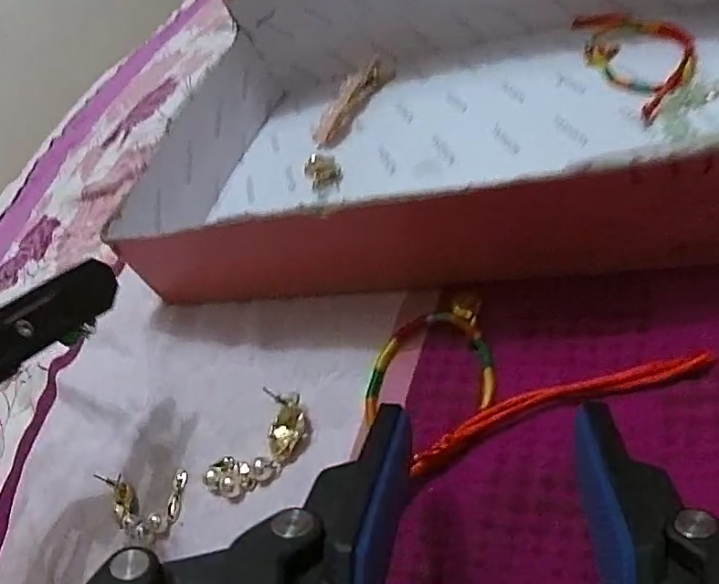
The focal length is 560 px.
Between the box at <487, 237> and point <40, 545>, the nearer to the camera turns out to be the box at <487, 237>.
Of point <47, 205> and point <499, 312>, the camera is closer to point <499, 312>.
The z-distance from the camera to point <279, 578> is 7.0 cm.
